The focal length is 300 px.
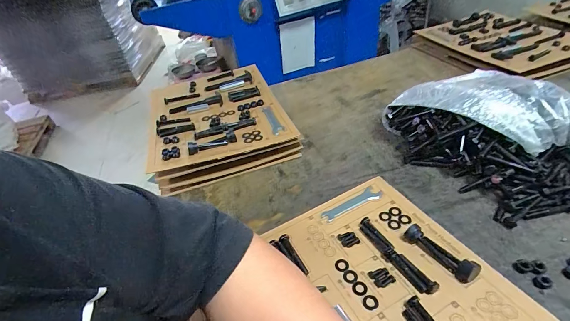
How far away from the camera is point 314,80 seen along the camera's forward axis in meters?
0.920

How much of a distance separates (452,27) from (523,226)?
31.73 inches

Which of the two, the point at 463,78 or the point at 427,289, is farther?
the point at 463,78

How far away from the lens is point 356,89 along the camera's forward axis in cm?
87.8

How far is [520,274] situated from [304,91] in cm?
64.2

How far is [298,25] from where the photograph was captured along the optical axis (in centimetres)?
168.8

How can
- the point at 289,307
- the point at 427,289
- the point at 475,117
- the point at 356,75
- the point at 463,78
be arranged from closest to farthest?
1. the point at 289,307
2. the point at 427,289
3. the point at 475,117
4. the point at 463,78
5. the point at 356,75

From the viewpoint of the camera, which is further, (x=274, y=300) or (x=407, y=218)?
(x=407, y=218)

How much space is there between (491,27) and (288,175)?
0.874m

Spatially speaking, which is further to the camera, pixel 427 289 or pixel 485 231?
pixel 485 231

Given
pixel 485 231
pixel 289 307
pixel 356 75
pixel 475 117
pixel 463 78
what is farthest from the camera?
pixel 356 75

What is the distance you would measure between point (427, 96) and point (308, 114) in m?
0.316

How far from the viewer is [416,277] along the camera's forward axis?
0.407m

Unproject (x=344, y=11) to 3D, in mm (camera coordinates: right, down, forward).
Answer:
(348, -880, 1765)

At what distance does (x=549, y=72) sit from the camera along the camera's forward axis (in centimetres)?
77.7

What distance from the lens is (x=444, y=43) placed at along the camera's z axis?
37.19 inches

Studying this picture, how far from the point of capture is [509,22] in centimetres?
96.8

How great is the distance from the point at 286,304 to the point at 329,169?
37.8 centimetres

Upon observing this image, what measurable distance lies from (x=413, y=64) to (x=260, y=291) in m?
0.882

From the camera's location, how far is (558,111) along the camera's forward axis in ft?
1.614

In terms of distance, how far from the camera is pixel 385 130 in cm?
68.9

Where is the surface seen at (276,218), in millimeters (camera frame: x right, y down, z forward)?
(-16, 101, 523)

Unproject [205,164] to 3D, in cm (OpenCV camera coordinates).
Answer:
(-15.6, 0.8, 58.6)
